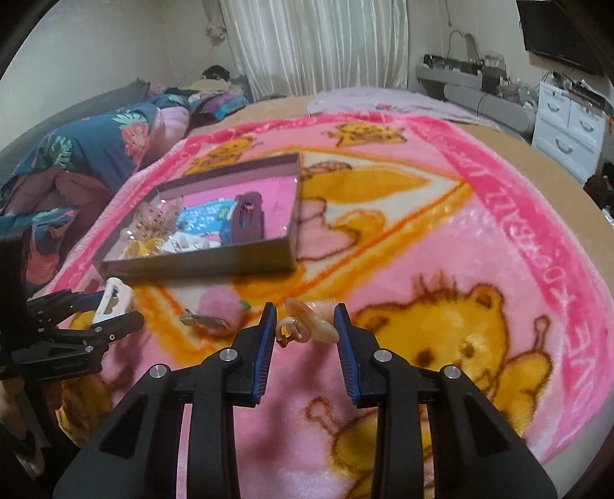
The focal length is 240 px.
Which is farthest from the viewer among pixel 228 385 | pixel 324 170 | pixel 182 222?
pixel 324 170

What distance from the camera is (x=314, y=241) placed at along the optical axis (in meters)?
0.254

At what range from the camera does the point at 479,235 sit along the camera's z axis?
0.222m

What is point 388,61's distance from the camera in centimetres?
191.6

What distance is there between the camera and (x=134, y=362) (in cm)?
15.7

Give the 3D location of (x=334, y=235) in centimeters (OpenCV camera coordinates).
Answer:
(3.2, -1.8, 25.5)

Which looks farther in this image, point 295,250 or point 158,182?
point 158,182

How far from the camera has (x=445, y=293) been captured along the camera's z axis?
172mm

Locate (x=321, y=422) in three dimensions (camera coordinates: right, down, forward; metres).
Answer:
(0.010, 0.109, 0.122)

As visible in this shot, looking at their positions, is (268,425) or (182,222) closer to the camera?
(268,425)

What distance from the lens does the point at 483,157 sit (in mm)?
365

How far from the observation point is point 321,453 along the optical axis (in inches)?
4.21

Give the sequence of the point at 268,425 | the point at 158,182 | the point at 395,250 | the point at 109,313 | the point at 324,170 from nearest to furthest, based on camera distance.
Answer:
the point at 268,425
the point at 109,313
the point at 395,250
the point at 324,170
the point at 158,182

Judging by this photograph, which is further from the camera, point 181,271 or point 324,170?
point 324,170

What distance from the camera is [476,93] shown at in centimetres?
118.4

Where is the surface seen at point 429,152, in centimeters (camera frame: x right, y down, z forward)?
(25.1, -20.0, 39.6)

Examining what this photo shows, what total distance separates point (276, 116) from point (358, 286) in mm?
953

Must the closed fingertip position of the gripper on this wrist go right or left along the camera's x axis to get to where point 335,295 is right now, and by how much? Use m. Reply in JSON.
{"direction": "right", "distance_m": 0.025}

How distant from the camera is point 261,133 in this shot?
25.53 inches

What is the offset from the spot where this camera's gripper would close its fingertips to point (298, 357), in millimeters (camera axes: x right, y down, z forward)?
(-6, 39, 27)

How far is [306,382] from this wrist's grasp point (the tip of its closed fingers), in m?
0.053

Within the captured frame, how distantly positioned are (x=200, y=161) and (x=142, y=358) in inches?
21.36

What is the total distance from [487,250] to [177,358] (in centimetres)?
32.3

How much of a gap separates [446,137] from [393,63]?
248.7 centimetres

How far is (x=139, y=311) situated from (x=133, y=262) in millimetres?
59

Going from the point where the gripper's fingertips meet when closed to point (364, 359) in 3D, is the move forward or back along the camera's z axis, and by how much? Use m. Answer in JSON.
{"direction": "back", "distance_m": 0.054}

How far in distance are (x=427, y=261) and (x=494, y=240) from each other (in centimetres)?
11.0
